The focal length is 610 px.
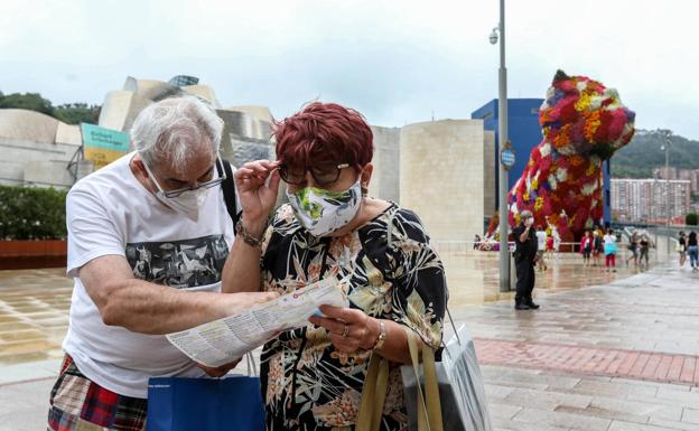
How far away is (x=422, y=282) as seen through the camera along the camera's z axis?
4.99 feet

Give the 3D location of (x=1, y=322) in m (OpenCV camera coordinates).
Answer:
(-4.75, 1.47, 8.37)

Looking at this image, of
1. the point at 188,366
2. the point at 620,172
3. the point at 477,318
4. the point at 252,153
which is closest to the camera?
the point at 188,366

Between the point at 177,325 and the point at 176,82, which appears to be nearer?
the point at 177,325

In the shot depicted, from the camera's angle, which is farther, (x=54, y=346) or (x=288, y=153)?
(x=54, y=346)

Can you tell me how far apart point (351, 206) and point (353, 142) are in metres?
0.15

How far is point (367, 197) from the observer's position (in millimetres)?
1676

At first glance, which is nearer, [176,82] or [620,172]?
[176,82]

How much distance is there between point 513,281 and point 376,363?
39.8 ft

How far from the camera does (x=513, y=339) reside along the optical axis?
23.4 ft

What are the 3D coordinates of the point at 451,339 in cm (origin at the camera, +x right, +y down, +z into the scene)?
(28, 34, 167)

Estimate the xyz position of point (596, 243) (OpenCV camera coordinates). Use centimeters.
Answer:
(1023, 116, 2538)

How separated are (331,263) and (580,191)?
26.8 m

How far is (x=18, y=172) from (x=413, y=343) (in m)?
36.0

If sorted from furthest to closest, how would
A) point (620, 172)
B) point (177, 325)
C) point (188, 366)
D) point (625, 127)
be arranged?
point (620, 172) > point (625, 127) > point (188, 366) > point (177, 325)

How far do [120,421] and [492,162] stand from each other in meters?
44.9

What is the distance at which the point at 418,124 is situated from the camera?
4166cm

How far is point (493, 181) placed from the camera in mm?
45312

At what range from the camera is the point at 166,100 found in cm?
163

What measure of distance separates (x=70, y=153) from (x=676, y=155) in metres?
67.1

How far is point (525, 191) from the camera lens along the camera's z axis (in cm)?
2816

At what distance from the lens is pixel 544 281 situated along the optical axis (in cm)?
1547

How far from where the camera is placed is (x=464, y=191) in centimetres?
4094
